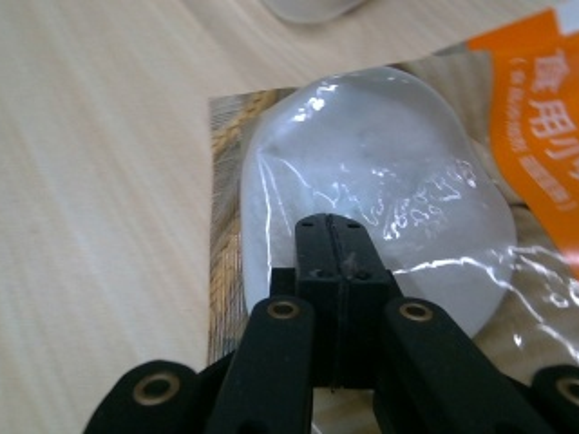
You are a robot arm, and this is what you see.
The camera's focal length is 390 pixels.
What is the distance between the orange-and-white pouch at pixel (411, 181) and pixel (299, 64), measured point to point? 7.8 centimetres
What is the distance between the camera and pixel (161, 44)? 17.9 centimetres
Give me the direct distance from pixel (491, 196) to pixel (161, 44). 15.2 centimetres
I'm wondering how far pixel (418, 344) is from pixel (281, 328). 2.2 centimetres
